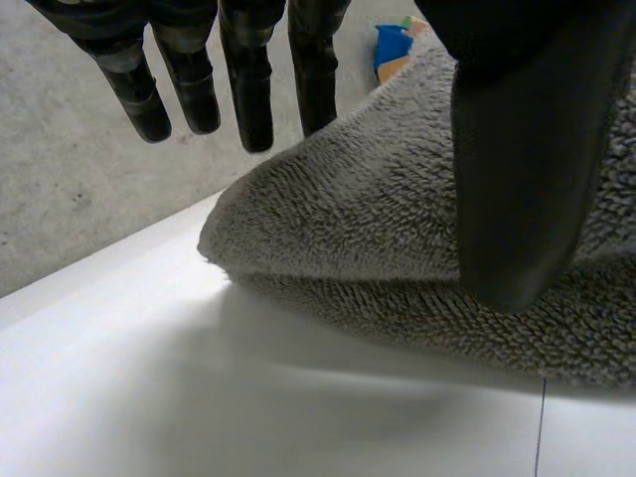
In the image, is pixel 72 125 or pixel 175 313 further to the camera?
pixel 72 125

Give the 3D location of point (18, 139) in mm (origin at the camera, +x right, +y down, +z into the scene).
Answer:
(-364, -124, 468)

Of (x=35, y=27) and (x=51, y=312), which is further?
(x=35, y=27)

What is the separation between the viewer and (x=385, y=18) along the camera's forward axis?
125.3 cm

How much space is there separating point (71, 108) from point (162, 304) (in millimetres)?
345

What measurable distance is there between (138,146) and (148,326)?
1.228 ft

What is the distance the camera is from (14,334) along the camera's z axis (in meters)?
0.342

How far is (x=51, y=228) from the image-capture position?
1.614 ft

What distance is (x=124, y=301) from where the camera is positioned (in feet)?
1.205

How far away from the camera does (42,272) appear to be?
481 mm

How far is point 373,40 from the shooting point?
3.979ft

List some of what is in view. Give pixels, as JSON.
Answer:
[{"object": "towel", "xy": [378, 219]}]

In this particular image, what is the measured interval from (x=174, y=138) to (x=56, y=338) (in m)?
0.408

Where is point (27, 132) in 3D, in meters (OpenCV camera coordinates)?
(-0.359, -0.135, 0.476)

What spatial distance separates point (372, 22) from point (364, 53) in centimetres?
10.9

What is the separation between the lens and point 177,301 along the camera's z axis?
0.354 metres

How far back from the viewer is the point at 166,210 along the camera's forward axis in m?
0.626

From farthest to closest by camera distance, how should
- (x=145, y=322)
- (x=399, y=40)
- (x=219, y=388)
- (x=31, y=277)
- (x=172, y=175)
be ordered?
1. (x=399, y=40)
2. (x=172, y=175)
3. (x=31, y=277)
4. (x=145, y=322)
5. (x=219, y=388)
